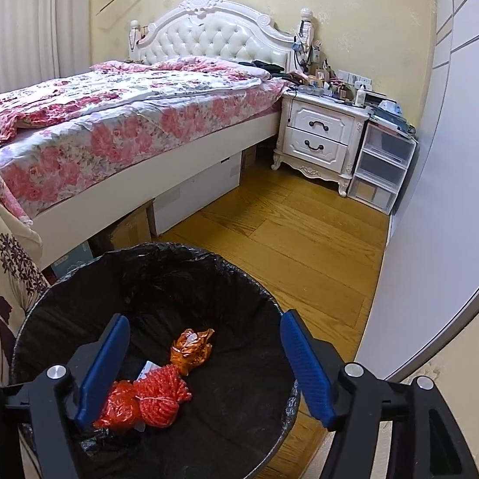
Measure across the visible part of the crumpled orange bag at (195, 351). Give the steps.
Physical span ≈ 4.6 cm
Opposite edges: (180, 334), (205, 361)
Span in pixels = √((205 − 180)² + (361 − 334)²) = 37 px
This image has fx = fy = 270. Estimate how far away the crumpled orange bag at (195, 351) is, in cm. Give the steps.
Depth = focal length × physical span / span in pixels = 270 × 4.6 / 37 = 33.6 cm
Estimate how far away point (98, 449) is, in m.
0.19
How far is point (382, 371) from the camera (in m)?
0.44
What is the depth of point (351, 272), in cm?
104.3
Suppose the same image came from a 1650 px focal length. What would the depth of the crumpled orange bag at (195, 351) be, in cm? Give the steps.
Depth = focal length × physical span / span in pixels = 1650 × 4.6 / 37 = 205.1 cm
